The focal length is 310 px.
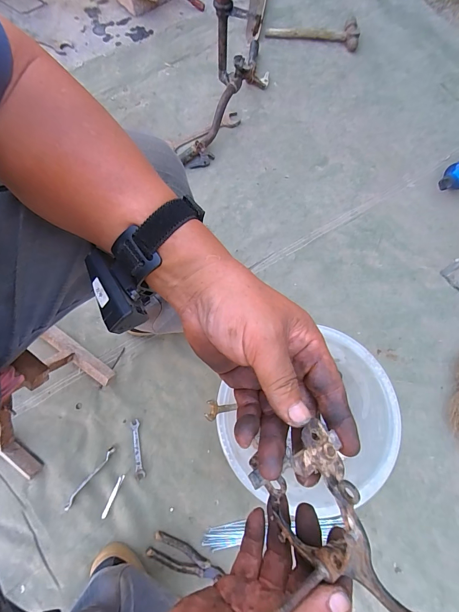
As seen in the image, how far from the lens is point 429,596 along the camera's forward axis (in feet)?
1.93

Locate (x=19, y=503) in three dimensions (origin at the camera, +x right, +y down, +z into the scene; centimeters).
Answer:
(-41.3, 38.9, 60.6)

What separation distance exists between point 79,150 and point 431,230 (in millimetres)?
860

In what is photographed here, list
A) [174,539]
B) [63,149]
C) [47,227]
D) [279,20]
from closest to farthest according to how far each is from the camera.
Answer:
[63,149], [47,227], [174,539], [279,20]

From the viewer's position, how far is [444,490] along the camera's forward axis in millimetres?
640

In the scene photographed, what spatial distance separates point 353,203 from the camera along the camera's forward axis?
826 millimetres

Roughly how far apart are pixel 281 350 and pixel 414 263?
0.75m

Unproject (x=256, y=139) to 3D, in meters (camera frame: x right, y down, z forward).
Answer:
(0.078, -0.487, 0.902)

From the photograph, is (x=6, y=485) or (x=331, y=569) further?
(x=6, y=485)

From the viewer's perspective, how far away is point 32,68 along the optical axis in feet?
0.72

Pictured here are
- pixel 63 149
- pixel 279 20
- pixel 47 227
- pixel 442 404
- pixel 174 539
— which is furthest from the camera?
pixel 279 20

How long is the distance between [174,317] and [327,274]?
1.325ft

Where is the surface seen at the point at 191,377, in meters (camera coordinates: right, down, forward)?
(-0.086, 0.164, 0.704)

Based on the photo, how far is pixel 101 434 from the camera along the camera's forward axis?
2.195 feet

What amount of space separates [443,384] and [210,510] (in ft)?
1.90

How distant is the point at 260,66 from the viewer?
96.1 centimetres

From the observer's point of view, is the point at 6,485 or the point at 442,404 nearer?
the point at 6,485

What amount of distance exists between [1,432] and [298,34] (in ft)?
4.34

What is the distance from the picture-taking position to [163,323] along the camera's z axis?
1.973 ft

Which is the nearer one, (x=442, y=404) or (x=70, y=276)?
(x=70, y=276)

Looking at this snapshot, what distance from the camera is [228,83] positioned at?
0.82 meters

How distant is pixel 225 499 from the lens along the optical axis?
0.63 m

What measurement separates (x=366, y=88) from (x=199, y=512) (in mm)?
1183
